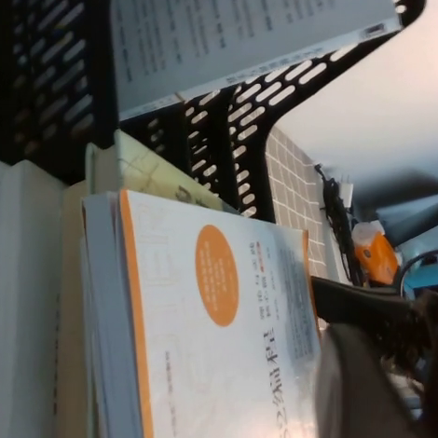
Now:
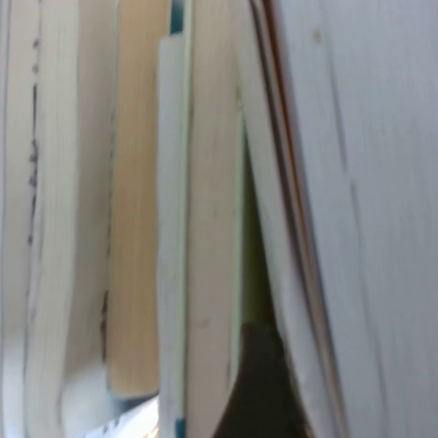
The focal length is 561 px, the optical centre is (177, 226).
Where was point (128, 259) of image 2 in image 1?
[67, 413]
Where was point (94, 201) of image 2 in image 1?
[36, 368]
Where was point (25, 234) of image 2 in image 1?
out of view
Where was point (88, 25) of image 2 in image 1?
[28, 240]
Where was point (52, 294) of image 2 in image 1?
out of view
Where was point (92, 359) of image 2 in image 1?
out of view
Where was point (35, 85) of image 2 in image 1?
out of view
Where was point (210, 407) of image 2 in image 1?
out of view
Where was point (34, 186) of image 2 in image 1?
out of view
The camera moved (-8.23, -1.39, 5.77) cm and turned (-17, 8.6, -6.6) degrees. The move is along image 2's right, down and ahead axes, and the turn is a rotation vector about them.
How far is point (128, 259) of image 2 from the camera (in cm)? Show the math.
Same point in image 1: (67, 413)
Lens distortion: small
Corrected for the turn = (67, 413) rotated by (17, -8.6, 6.6) degrees = (-28, 226)
Parallax in x = -28 − 128 = -156 px
Pixels from centre = -28 − 177 = -205 px
Depth = (focal length × move right − pixels from centre × move ahead) ÷ parallax = (561 × (-8.23) − (-205) × 5.77) ÷ (-156) = (-4617.03 − (-1182.85)) ÷ (-156) = -3434.18 ÷ (-156) = 22.0 cm
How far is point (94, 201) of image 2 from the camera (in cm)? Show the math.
Same point in image 1: (36, 368)
Lens distortion: small
Corrected for the turn = (36, 368) rotated by (17, -8.6, 6.6) degrees = (-59, 179)
Parallax in x = -59 − 94 = -153 px
Pixels from centre = -59 − 177 = -236 px
Depth = (focal length × move right − pixels from centre × move ahead) ÷ parallax = (561 × (-8.23) − (-236) × 5.77) ÷ (-153) = (-4617.03 − (-1361.72)) ÷ (-153) = -3255.31 ÷ (-153) = 21.3 cm
